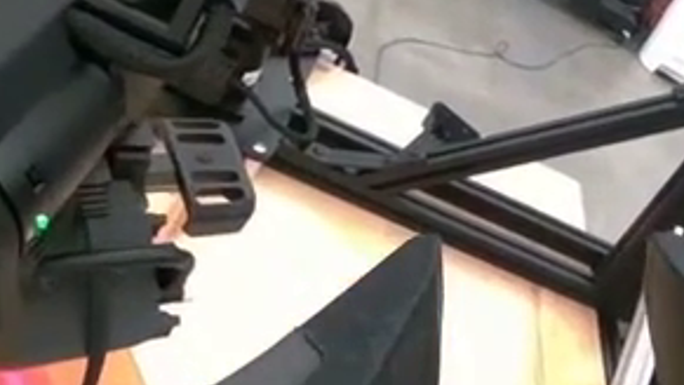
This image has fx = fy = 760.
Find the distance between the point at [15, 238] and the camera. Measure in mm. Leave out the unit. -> 179
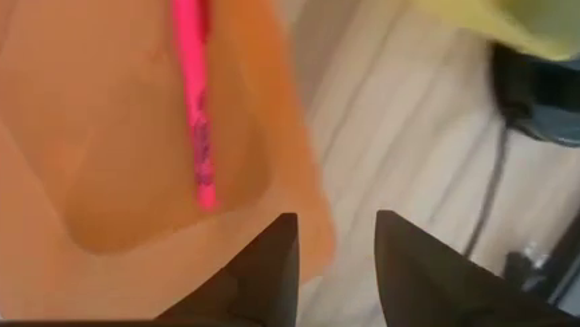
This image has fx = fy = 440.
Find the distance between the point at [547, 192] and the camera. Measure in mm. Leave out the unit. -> 314
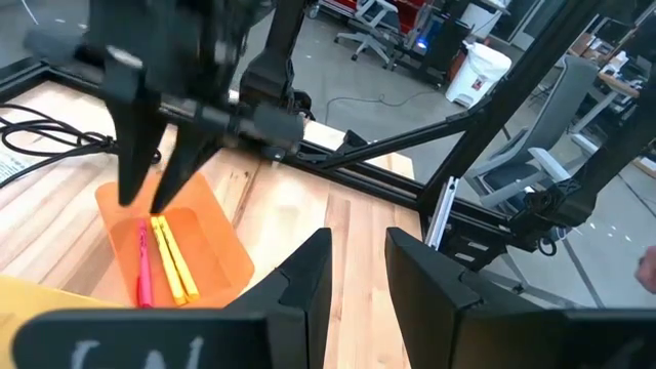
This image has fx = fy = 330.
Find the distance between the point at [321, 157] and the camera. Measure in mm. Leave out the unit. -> 642
